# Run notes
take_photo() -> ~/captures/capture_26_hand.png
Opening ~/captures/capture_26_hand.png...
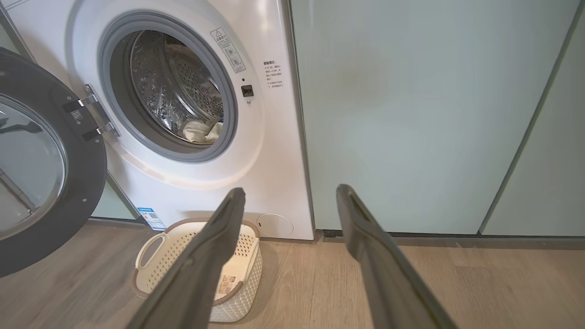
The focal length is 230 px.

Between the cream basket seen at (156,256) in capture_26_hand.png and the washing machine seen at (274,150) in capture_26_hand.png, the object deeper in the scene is the cream basket.
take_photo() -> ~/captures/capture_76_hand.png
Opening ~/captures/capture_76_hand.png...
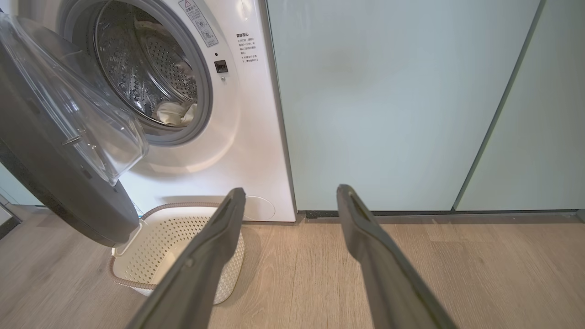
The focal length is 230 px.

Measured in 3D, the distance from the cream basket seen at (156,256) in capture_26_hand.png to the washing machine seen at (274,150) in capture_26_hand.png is 41.5 cm.
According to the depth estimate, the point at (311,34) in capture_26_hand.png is 35.0 cm from the camera.
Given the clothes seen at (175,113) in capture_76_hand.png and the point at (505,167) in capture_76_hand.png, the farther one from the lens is the clothes seen at (175,113) in capture_76_hand.png.
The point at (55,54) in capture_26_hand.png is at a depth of 43.9 cm.
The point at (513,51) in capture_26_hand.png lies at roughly 31.6 cm from the camera.
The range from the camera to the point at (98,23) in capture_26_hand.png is 39.3 cm.
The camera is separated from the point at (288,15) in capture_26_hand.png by 34.4 cm.
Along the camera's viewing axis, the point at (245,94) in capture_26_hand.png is 44.0 cm out.
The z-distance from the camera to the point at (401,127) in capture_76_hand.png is 43.7 cm.
